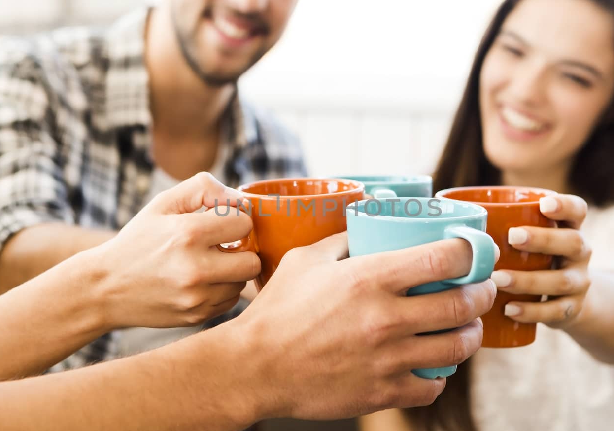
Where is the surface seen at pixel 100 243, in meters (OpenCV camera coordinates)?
(-0.27, 0.04, 0.86)

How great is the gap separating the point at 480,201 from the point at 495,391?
0.51 metres

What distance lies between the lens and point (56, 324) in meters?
0.67

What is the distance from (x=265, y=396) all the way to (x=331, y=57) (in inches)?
60.9

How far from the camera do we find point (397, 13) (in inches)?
71.7

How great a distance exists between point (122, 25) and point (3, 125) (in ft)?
1.41

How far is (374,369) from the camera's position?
0.52 m

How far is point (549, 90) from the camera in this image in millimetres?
1114

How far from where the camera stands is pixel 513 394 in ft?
3.46

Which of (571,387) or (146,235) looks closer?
(146,235)

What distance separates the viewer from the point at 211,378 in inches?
20.5

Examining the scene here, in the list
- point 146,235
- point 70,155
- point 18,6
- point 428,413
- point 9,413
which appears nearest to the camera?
point 9,413

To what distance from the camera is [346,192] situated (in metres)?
0.59

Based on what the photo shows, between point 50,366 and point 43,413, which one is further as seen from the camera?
point 50,366

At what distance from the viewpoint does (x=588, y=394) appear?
103cm

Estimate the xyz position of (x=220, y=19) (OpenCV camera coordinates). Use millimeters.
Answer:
(-182, -411, 1350)

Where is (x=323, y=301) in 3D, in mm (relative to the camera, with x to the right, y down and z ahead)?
(13, 67, 507)

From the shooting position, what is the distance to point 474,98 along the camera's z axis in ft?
3.99

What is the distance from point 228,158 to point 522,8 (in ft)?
2.20

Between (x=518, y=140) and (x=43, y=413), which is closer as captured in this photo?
(x=43, y=413)

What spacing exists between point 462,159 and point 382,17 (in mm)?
800

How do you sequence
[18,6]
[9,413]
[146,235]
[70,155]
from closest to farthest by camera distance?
[9,413] < [146,235] < [70,155] < [18,6]

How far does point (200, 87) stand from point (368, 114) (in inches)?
21.7
